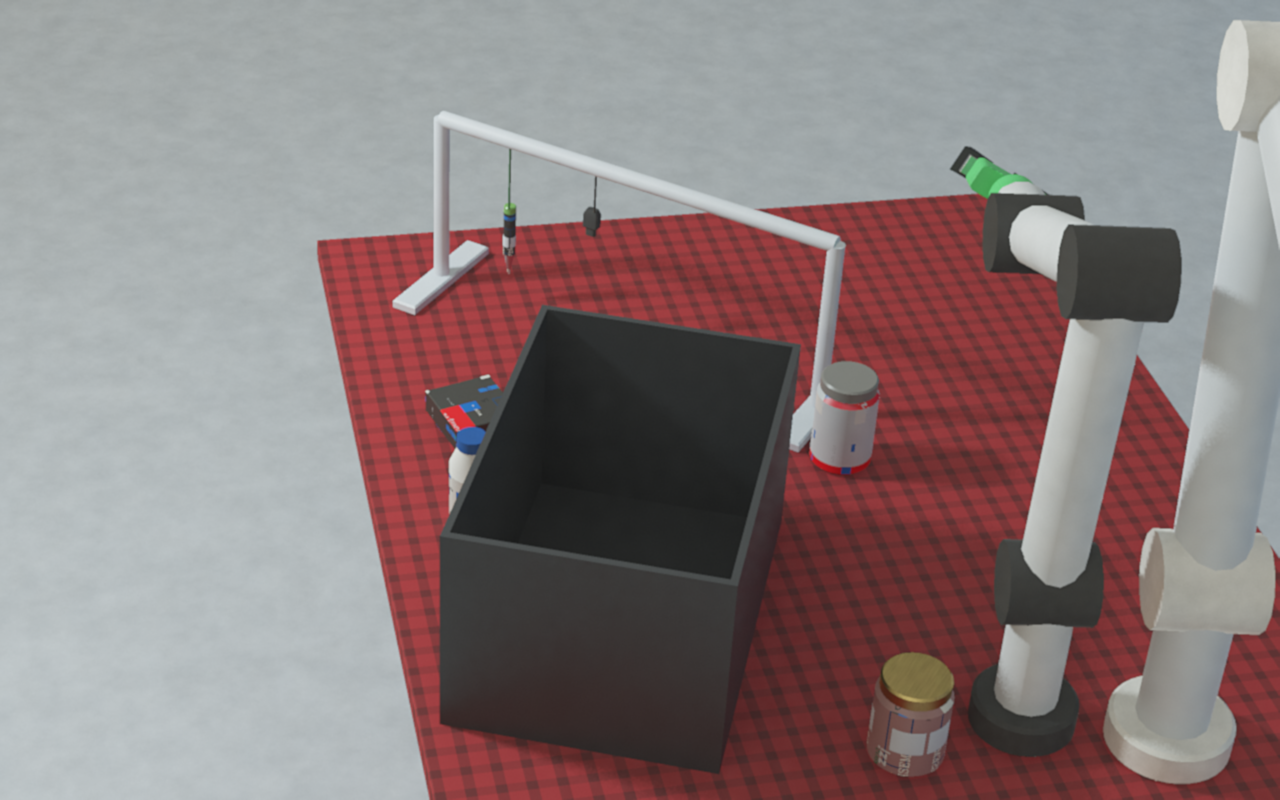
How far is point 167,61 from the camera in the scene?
16.483 feet

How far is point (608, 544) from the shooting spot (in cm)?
233.6

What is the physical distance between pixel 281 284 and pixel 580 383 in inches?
82.28

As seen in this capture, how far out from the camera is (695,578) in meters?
1.958

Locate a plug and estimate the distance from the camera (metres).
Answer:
(591,221), 2.567 metres

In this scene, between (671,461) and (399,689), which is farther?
(399,689)

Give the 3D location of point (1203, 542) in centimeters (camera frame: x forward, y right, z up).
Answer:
(198.4, 48.3, -12.2)

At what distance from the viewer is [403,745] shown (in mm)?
3337

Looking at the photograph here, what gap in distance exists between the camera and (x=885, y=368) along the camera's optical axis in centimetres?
262.6

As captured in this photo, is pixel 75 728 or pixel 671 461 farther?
pixel 75 728

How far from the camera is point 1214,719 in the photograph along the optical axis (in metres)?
2.121

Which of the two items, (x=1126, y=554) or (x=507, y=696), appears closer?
(x=507, y=696)

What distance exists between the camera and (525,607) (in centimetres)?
201.4

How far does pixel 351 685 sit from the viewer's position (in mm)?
3435

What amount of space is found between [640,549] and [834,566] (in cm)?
19.6

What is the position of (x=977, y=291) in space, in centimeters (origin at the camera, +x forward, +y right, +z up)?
(277.1, 40.4, 13.0)

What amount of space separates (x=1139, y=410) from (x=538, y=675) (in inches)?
34.16

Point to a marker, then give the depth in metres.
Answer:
[509,234], 2.639 metres

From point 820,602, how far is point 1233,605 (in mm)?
442
